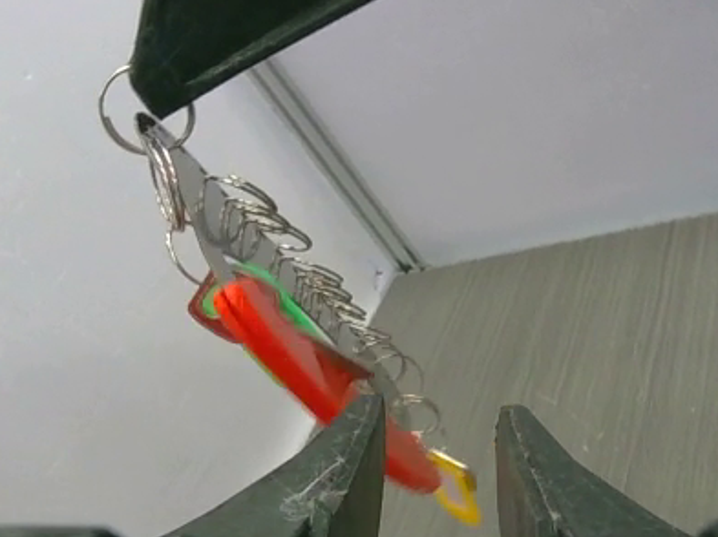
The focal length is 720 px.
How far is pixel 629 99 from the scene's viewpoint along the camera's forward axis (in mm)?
738

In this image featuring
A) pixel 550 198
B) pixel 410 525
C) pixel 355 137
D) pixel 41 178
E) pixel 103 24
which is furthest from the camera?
pixel 355 137

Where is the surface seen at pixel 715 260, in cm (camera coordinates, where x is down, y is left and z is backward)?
(-0.9, -34.5, -66.2)

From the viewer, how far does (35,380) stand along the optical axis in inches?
26.93

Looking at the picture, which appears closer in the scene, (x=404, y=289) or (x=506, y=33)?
(x=506, y=33)

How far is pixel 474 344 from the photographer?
2.604 feet

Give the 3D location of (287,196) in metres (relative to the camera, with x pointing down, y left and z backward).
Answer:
(-0.089, 0.087, -0.935)

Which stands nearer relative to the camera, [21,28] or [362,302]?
[21,28]

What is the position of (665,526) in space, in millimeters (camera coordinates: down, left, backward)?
(30, -35, -77)

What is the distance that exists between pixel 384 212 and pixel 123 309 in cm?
39.7

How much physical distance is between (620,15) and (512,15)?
109mm

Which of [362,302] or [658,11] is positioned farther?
[362,302]

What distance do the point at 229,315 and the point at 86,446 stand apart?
610 mm

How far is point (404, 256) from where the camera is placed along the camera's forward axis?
1.045 metres

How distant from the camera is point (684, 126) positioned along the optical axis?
0.729 meters

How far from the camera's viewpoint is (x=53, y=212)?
2.380 ft

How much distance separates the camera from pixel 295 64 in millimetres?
908

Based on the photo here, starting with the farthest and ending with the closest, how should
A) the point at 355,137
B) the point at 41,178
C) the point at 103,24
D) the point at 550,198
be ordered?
the point at 355,137 → the point at 550,198 → the point at 103,24 → the point at 41,178

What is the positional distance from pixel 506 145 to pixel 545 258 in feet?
0.463

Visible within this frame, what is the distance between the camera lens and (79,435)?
27.59 inches

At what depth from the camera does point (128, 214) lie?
77.8cm

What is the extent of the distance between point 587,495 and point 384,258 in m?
0.958

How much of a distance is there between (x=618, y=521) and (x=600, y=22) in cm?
70.8
